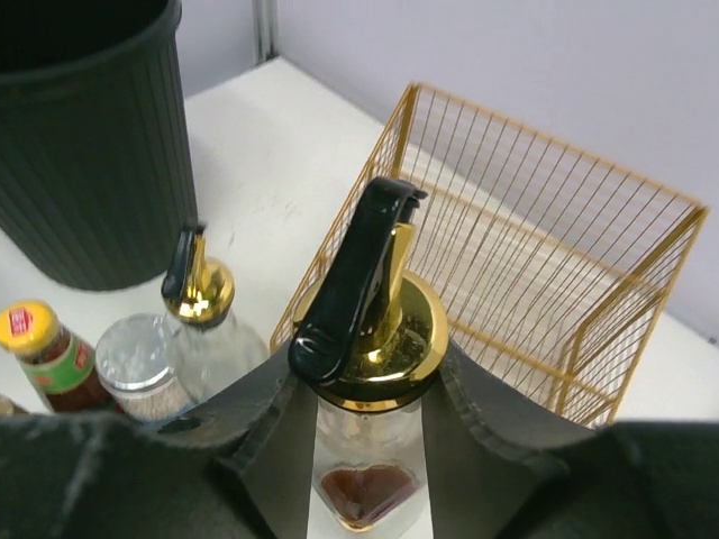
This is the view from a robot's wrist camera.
**Give me the depth of the spot at pixel (557,299).**
585 mm.

**Need depth of the spot at pixel (446,412) from the camera.**
99 mm.

**i need the depth for the pump bottle near (371,337)**
113 mm.

**How much distance separates the camera from the spot at pixel (444,401)?**
101 mm.

**Tell me how far it is between the spot at pixel (148,229) and the pump bottle near (371,337).**
432 mm.

**For the spot at pixel (355,94) and the spot at pixel (499,286), how much farther from the camera is the first?**
197 mm.

